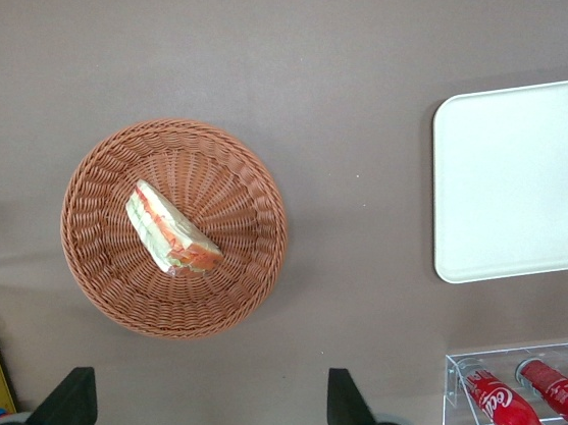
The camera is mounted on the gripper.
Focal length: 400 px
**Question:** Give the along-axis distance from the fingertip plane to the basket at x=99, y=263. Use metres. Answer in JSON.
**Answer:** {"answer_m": 0.390}

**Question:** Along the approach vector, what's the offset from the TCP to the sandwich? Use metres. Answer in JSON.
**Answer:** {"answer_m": 0.303}

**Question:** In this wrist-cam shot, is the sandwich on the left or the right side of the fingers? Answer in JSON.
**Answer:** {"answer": "left"}

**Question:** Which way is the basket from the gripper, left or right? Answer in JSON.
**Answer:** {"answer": "left"}

